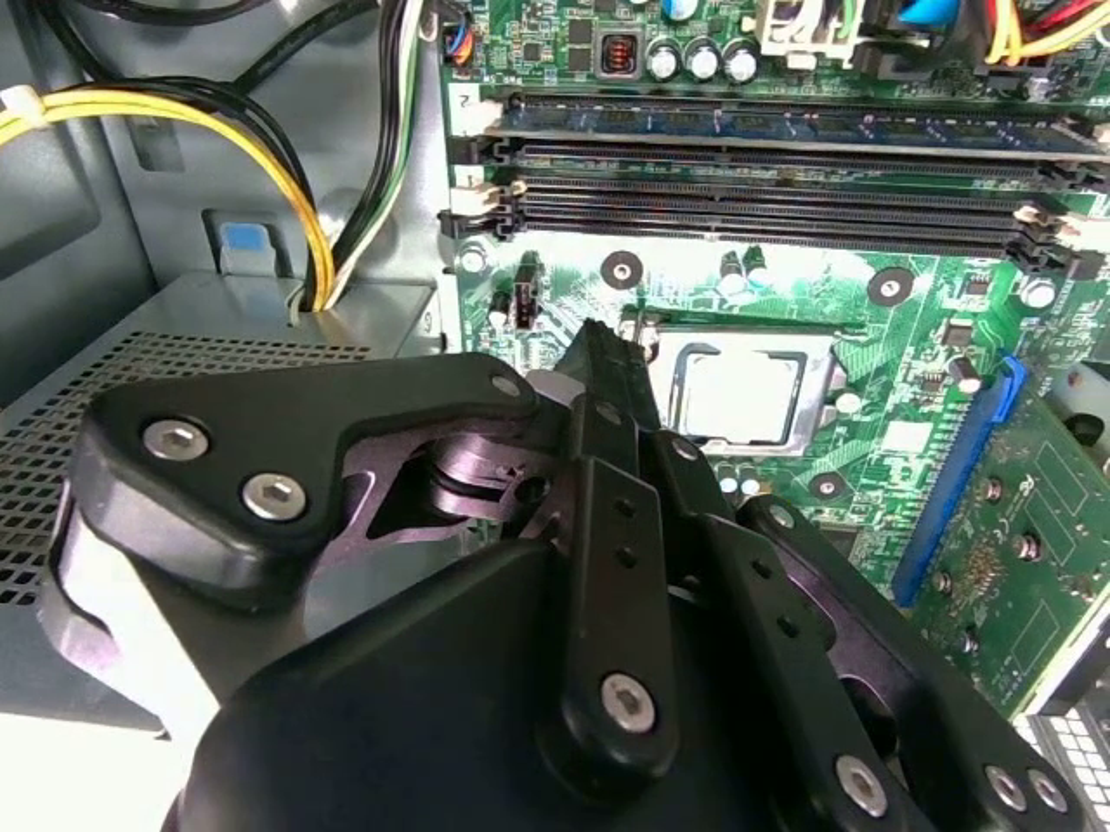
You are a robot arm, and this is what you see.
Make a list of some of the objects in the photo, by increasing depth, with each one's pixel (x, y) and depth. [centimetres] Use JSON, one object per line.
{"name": "yellow cable", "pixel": [1076, 32], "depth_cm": 12.2}
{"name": "yellow cable", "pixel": [1015, 39], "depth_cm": 12.3}
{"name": "yellow cable", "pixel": [91, 103], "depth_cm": 12.6}
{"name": "black cable", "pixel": [210, 96], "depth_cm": 13.7}
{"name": "white cable connector", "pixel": [1077, 233], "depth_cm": 16.0}
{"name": "black cable", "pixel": [391, 26], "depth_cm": 16.4}
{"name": "white cable connector", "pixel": [479, 200], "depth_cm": 17.4}
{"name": "black cable", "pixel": [274, 54], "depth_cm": 18.2}
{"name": "green expansion card", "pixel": [852, 252], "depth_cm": 18.7}
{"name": "black cable", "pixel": [91, 65], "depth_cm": 19.0}
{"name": "green motherboard", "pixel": [637, 238], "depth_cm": 19.3}

